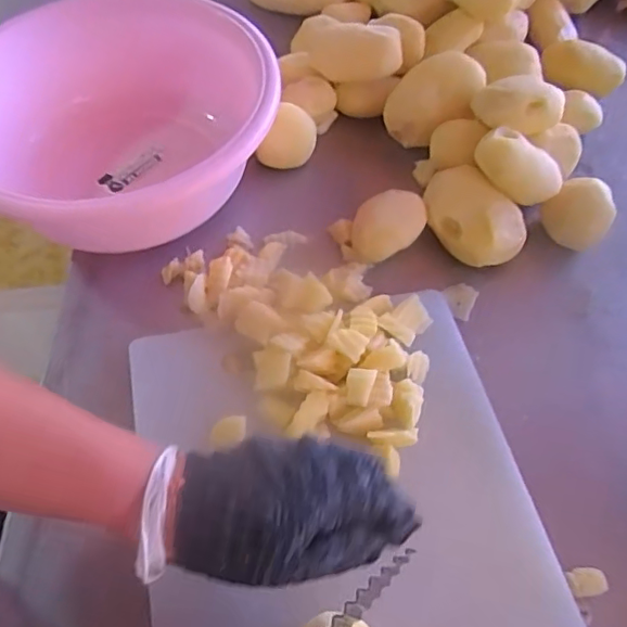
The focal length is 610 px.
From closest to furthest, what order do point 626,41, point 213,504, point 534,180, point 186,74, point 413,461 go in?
point 213,504, point 413,461, point 534,180, point 186,74, point 626,41

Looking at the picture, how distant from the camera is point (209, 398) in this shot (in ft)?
1.484

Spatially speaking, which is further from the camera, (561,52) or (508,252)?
(561,52)

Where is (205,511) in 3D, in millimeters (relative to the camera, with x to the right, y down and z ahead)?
(-50, 92, 276)

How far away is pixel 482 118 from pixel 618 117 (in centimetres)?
18.1

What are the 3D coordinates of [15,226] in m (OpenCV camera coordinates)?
(-0.537, -0.157, 1.070)

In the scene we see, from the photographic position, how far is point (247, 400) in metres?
0.445

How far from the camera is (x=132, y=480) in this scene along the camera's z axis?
0.917 feet

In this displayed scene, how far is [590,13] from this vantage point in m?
0.783

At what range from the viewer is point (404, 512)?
12.20 inches

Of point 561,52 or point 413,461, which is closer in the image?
point 413,461

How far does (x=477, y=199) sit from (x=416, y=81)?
0.140 metres

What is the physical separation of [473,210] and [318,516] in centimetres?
31.9

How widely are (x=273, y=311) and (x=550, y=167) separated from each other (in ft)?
0.830

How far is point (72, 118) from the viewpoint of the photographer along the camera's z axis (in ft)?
2.111

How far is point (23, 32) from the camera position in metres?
0.609

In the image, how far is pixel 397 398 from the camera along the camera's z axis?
1.416 feet

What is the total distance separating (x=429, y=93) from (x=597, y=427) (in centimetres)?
32.3

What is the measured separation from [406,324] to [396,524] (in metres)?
0.191

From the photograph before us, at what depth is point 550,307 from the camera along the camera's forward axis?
506 millimetres

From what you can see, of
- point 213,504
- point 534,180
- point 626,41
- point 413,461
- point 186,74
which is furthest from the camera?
point 626,41

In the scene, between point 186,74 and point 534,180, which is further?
point 186,74

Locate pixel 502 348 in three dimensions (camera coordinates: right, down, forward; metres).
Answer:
(0.147, 0.028, 0.485)
